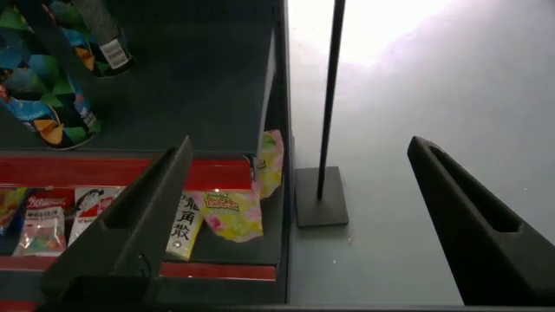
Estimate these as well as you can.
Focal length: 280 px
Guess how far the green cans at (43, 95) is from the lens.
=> Estimated at 11.0in.
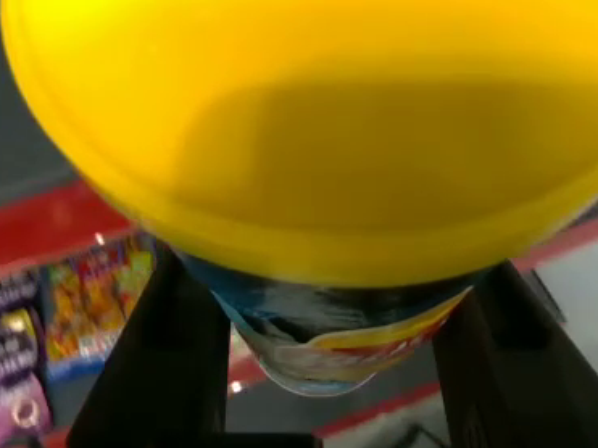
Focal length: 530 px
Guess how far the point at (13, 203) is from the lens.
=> Estimated at 11.2in.
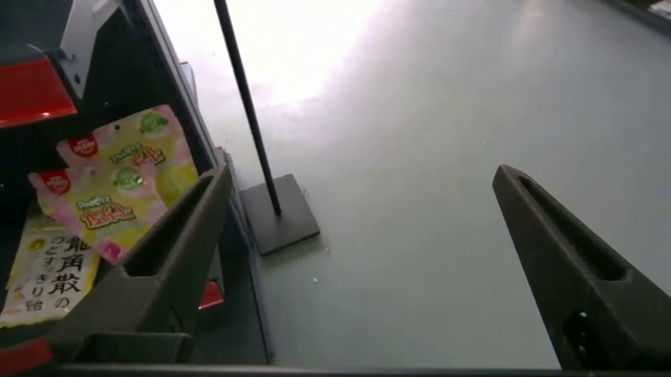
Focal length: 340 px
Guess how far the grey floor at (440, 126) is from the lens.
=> Estimated at 62.8in.
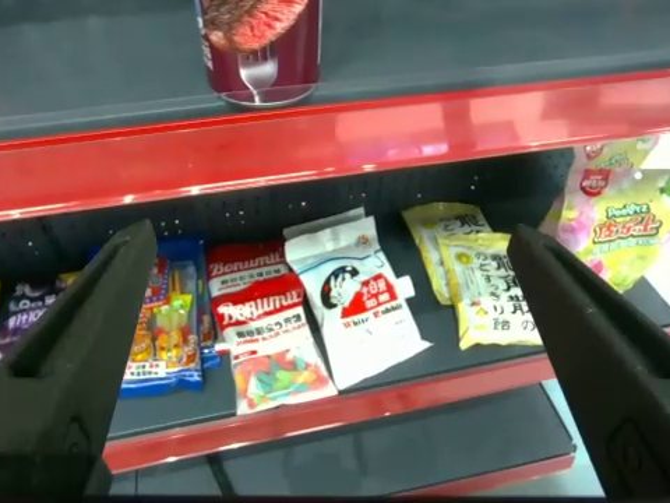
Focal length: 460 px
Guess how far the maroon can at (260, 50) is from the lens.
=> Estimated at 8.6in.
